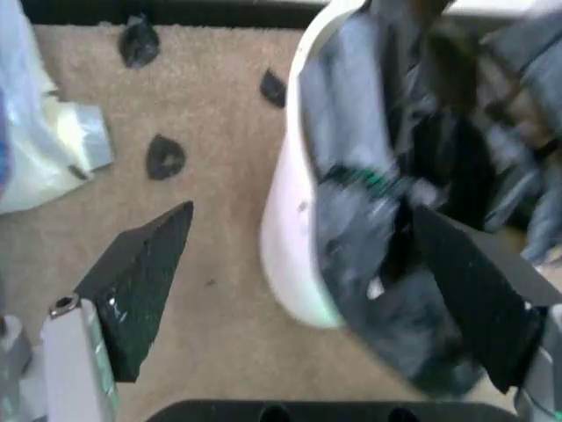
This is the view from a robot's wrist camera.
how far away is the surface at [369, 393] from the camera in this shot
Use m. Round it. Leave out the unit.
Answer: 0.44
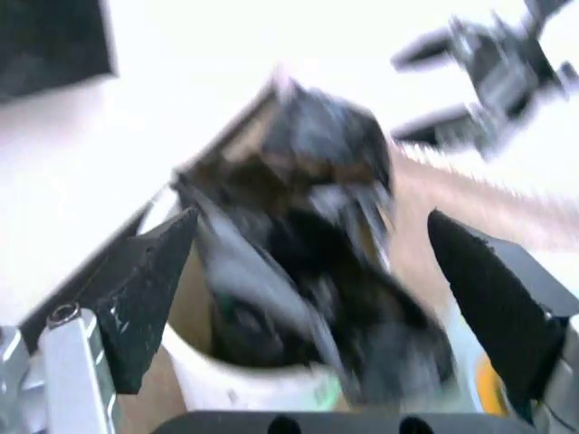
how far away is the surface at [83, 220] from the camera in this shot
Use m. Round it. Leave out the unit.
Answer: 0.52
